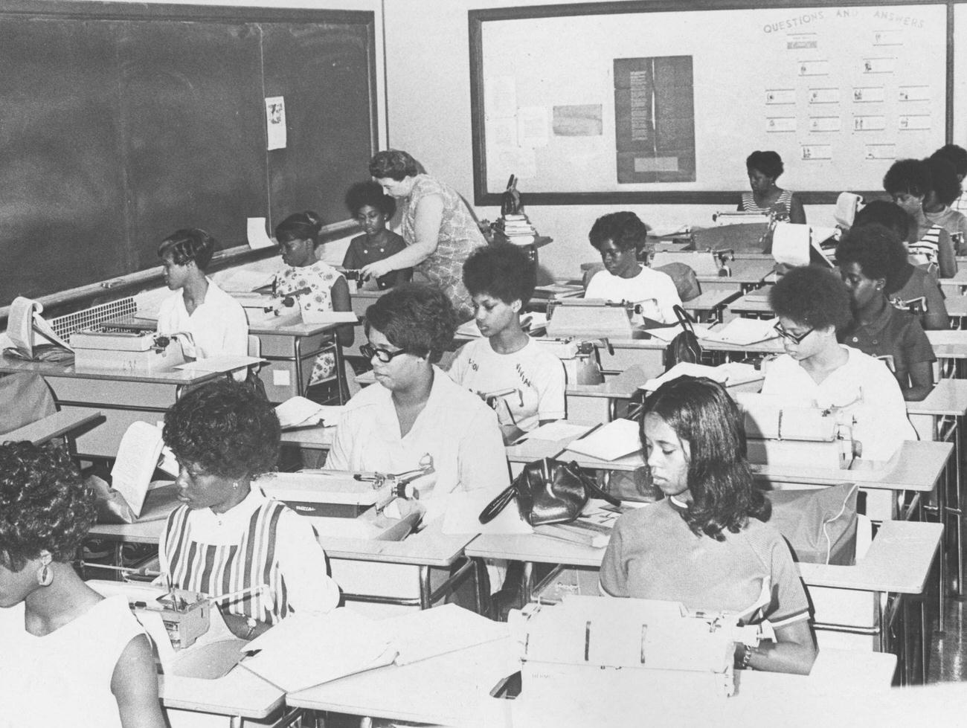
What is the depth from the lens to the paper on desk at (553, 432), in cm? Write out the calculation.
Opposite edges: (523, 436), (591, 427)
Physical size across the view ~ 21.9 cm
Size in pixels = sqrt((591 - 523)**2 + (436 - 427)**2) = 69 px
Focal length ~ 1270 px
Depth = focal length * physical size / size in pixels = 1270 * 21.9 / 69 = 403.1 cm
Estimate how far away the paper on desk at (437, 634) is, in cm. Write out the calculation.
Opposite edges: (393, 660), (508, 630)
Physical size across the view ~ 24.4 cm
Size in pixels = sqrt((508 - 393)**2 + (660 - 630)**2) = 119 px
Depth = focal length * physical size / size in pixels = 1270 * 24.4 / 119 = 260.4 cm
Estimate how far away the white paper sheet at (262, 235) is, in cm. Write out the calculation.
Opposite edges: (260, 217), (260, 249)
Physical size across the view ~ 18.2 cm
Size in pixels = 249 - 217 = 32 px
Depth = focal length * physical size / size in pixels = 1270 * 18.2 / 32 = 722.3 cm
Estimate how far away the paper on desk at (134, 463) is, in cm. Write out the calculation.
Opposite edges: (160, 425), (130, 511)
Physical size across the view ~ 23.7 cm
Size in pixels = sqrt((160 - 130)**2 + (511 - 425)**2) = 91 px
Depth = focal length * physical size / size in pixels = 1270 * 23.7 / 91 = 330.8 cm
